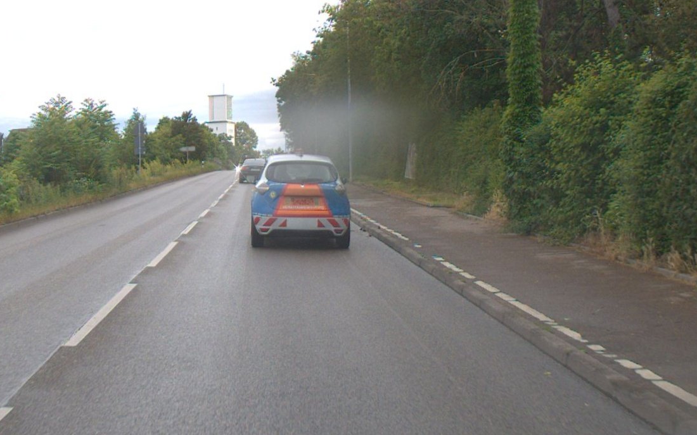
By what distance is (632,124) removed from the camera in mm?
13405

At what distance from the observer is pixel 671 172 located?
12.4 m

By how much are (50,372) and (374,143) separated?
2066 inches

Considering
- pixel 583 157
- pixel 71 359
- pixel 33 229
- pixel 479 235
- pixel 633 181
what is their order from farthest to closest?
pixel 33 229 → pixel 479 235 → pixel 583 157 → pixel 633 181 → pixel 71 359

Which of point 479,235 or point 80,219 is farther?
point 80,219

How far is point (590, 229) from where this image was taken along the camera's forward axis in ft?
52.8

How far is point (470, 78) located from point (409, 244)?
19.0m

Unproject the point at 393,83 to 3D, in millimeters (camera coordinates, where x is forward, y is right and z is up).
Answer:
(39649, 1749, 4966)

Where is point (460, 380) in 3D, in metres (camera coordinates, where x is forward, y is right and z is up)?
(7.26, 0.77, -1.07)

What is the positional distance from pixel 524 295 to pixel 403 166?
3688 centimetres

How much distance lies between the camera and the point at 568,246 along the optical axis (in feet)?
52.5

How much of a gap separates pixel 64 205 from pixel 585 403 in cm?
2325

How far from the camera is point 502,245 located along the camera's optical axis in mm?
16523

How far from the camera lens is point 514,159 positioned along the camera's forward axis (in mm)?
18921

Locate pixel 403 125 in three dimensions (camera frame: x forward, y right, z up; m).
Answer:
(47.22, 2.52, 4.04)

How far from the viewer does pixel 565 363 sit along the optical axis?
26.1 ft

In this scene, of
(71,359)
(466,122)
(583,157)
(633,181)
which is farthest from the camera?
(466,122)

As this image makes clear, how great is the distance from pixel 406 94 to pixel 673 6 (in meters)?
17.4

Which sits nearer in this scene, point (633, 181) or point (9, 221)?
point (633, 181)

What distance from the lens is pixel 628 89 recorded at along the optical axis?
621 inches

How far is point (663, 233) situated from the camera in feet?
41.8

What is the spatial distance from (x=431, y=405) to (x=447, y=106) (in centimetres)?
2972

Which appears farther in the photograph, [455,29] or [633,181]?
[455,29]
